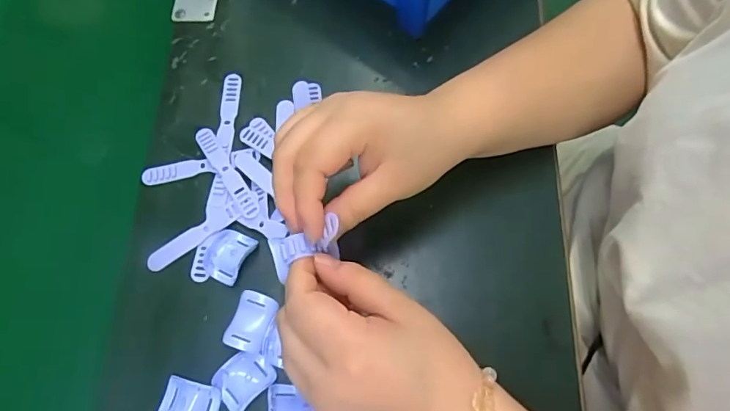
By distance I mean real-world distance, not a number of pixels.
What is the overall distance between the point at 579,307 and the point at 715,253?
162 millimetres

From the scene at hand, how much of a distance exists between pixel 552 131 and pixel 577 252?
11.2cm

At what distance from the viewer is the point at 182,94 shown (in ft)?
1.382

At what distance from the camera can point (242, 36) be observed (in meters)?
0.432

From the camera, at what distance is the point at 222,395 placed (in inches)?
12.72

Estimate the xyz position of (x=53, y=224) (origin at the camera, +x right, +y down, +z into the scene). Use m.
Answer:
(-0.529, 0.033, 0.813)

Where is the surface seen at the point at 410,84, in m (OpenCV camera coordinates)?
(0.040, -0.107, 0.421)

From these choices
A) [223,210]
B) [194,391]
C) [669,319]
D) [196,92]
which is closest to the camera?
[669,319]

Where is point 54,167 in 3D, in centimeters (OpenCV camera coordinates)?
(-51.9, -6.3, 79.9)

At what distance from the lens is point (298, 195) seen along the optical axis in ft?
0.838

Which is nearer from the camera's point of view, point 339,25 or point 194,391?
point 194,391

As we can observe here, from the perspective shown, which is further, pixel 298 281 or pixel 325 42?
pixel 325 42

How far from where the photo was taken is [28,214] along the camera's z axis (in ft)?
2.610

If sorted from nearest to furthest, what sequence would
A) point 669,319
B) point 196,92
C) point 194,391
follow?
1. point 669,319
2. point 194,391
3. point 196,92

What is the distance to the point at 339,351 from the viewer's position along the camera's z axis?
0.732 ft

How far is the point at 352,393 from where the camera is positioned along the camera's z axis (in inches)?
8.97

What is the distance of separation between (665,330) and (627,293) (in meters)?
0.035

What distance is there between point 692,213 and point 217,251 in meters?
0.299

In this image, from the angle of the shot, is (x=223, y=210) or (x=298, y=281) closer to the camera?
(x=298, y=281)

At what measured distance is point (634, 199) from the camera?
26.8cm

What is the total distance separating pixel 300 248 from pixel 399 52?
0.231 m

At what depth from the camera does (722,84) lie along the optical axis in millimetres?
236

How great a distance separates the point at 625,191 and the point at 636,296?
6.1 cm
